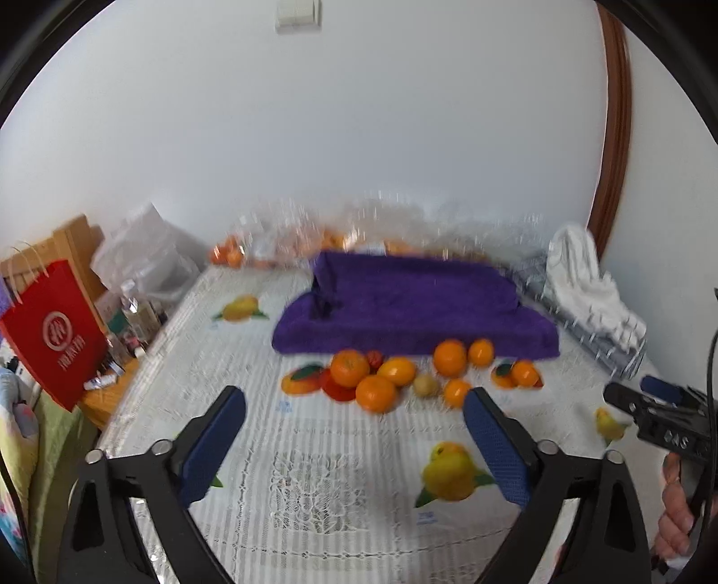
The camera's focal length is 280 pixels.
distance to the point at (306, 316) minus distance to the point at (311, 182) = -20 centimetres
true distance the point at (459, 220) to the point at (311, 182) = 31 centimetres
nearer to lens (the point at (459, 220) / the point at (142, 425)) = The point at (142, 425)
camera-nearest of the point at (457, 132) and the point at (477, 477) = The point at (477, 477)
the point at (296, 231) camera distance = 48 centimetres
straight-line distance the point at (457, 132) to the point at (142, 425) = 70 centimetres
